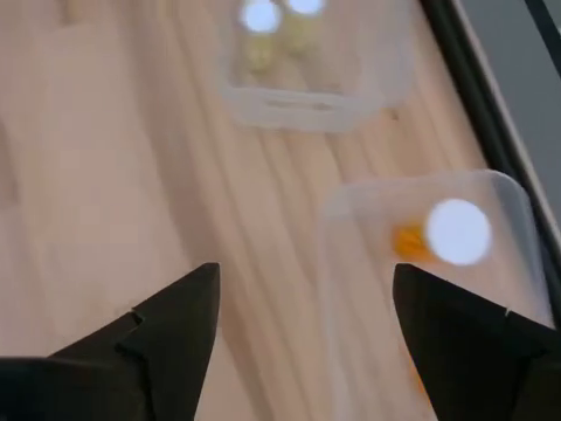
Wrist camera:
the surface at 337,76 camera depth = 34.5 centimeters
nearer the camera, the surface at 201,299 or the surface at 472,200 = the surface at 201,299
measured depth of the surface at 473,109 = 34.1 centimeters
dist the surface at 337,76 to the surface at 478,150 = 14.5 centimeters
